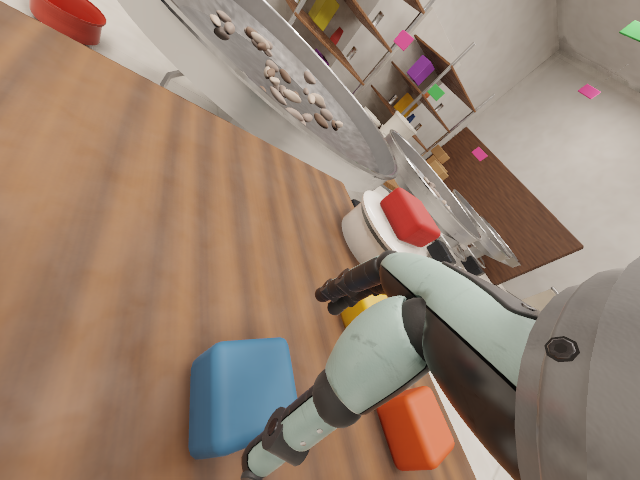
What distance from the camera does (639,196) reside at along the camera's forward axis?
17.738ft

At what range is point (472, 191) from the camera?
6623 millimetres

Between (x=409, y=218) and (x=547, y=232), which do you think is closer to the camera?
(x=409, y=218)

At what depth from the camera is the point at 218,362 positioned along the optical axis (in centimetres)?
14.9

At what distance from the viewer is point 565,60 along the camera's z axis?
6784 mm

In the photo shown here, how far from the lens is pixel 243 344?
6.46 inches

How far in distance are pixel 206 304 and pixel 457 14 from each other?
808.6 cm

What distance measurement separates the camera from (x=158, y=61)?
1811mm

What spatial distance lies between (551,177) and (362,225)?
8.836m

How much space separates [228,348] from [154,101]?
0.327m

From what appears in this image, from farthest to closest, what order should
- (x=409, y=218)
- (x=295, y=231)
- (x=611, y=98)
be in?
(x=611, y=98) → (x=409, y=218) → (x=295, y=231)

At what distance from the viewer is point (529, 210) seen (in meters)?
5.674

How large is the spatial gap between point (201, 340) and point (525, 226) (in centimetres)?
735.6

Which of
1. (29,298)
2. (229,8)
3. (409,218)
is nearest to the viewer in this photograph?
(29,298)

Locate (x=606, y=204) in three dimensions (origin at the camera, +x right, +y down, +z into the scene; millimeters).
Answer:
(6765, -838, 5736)

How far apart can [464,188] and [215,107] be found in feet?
22.510

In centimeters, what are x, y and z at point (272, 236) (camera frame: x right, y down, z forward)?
(-6.2, -0.5, 31.6)

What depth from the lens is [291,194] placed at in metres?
0.405

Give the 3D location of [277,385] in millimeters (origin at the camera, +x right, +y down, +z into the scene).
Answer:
(-29, 98, 163)

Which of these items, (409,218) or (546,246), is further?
(546,246)

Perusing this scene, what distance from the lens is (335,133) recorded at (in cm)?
190.3

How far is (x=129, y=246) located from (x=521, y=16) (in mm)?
9401
